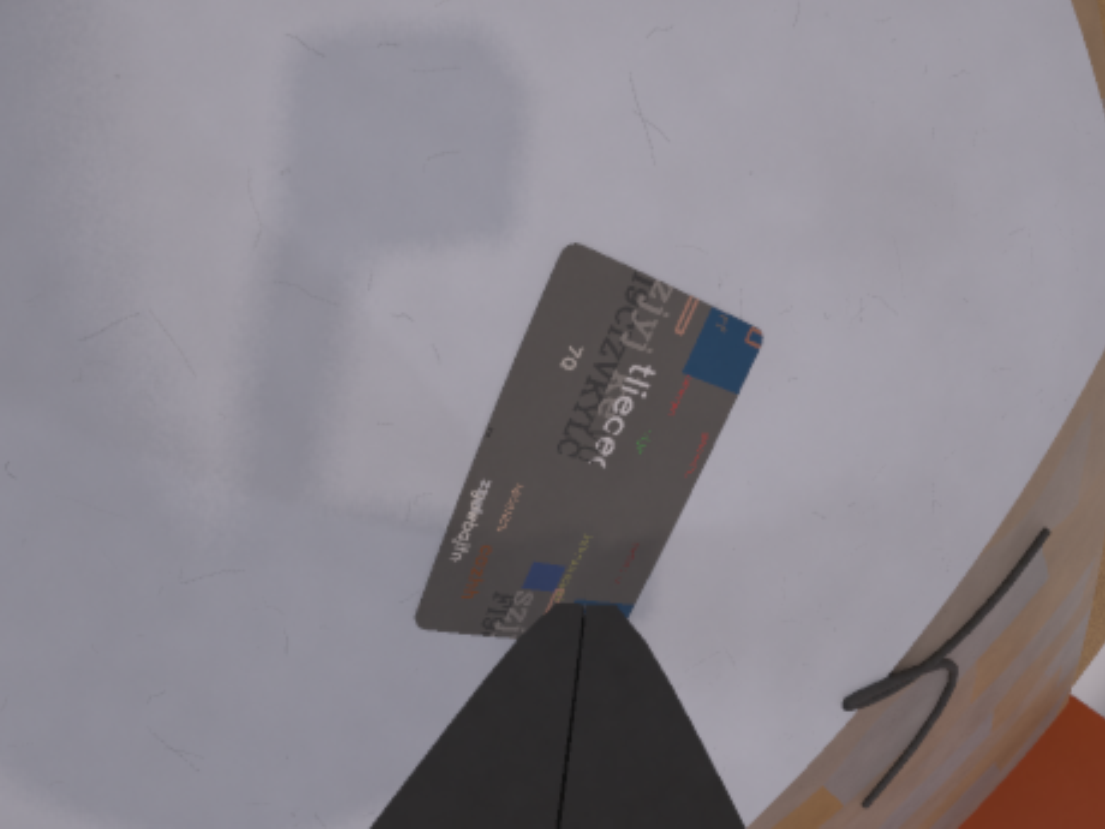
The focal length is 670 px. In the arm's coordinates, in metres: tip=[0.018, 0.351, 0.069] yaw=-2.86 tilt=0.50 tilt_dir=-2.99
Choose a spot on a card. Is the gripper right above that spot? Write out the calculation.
Card: at (587, 448)
Spot straight below the gripper: (544, 571)
Offset right in the picture ≈ 0.011 m
Offset up in the picture ≈ 0.028 m
Picture right, in the arm's axes = (cos(yaw), sin(yaw)) = (cos(-2.86), sin(-2.86)) = (-0.961, -0.278)
Picture up, in the arm's axes = (-sin(yaw), cos(yaw)) = (0.278, -0.961)
Move = offset right × picture right + offset up × picture up = 0.011 × (-0.961, -0.278) + 0.028 × (0.278, -0.961) = (-0.003, -0.030) m
Goal = tip + move = (0.018, 0.351) + (-0.003, -0.030) = (0.015, 0.321) m
Length of the move = √((-0.003)² + (-0.030)²) = 0.030 m
Lined up (within 0.02 m)? 0.030 ≥ 0.02, so no
